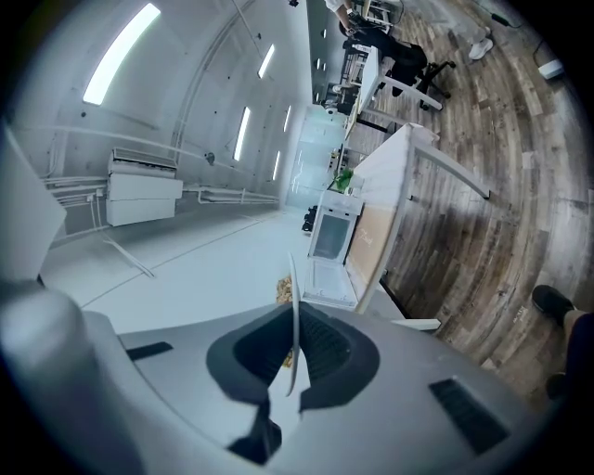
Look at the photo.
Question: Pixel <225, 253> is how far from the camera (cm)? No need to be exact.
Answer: 136 cm

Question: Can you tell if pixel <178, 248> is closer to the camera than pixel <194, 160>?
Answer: yes

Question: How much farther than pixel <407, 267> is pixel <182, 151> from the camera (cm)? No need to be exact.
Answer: 31 cm

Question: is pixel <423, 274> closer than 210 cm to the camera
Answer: yes

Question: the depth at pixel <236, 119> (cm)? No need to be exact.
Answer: 302 cm

